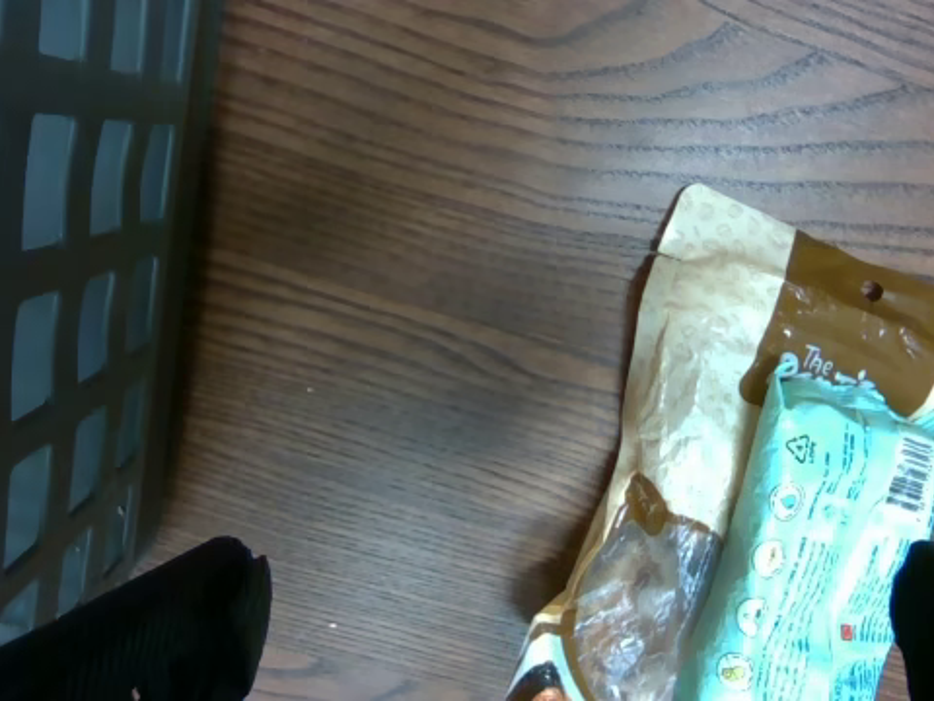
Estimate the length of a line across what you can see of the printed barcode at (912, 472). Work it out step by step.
Real size ≈ 2.3 cm
Edge pixels: (903, 507), (920, 443)
Size in pixels = sqrt((920 - 903)^2 + (507 - 443)^2) = 66 px
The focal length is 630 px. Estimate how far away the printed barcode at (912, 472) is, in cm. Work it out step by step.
Depth = focal length * real size / size in pixels = 630 * 2.3 / 66 = 22.0 cm
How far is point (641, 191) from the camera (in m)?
0.221
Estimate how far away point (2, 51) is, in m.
0.104
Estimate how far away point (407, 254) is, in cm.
22.5
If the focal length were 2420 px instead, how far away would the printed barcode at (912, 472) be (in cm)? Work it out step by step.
Depth = focal length * real size / size in pixels = 2420 * 2.3 / 66 = 84.3 cm
